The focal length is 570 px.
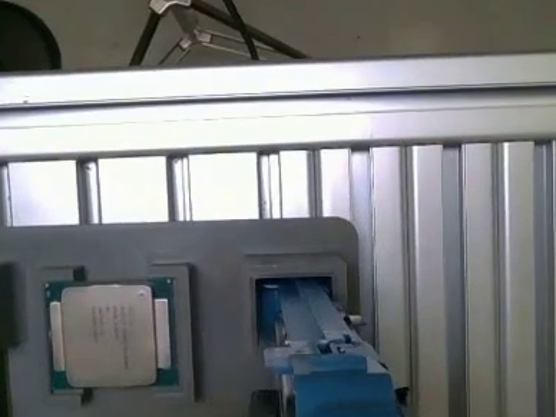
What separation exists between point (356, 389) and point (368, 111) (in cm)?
15.4

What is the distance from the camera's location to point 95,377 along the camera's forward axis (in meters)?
0.23

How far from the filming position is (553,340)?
0.812 feet

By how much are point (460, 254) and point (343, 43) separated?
2.880ft

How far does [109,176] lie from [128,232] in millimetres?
27

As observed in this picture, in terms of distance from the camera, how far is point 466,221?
24.8 cm

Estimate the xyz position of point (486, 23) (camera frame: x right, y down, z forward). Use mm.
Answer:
(388, -343, 1067)

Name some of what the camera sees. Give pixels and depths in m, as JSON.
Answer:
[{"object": "square chip", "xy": [109, 336], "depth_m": 0.225}]

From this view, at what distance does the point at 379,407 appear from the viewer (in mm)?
112

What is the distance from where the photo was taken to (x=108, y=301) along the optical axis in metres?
0.23

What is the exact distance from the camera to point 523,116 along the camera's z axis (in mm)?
249

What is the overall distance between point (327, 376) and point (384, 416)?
0.02 meters

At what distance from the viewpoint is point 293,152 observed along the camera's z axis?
0.25 meters

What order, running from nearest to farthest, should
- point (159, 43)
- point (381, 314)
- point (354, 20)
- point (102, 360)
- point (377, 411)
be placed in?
point (377, 411) < point (102, 360) < point (381, 314) < point (159, 43) < point (354, 20)

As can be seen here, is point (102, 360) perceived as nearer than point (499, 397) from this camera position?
Yes

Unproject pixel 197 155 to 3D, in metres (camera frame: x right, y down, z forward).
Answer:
(-0.035, -0.023, 0.247)

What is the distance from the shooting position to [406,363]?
246 mm

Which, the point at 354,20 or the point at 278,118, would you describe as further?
the point at 354,20
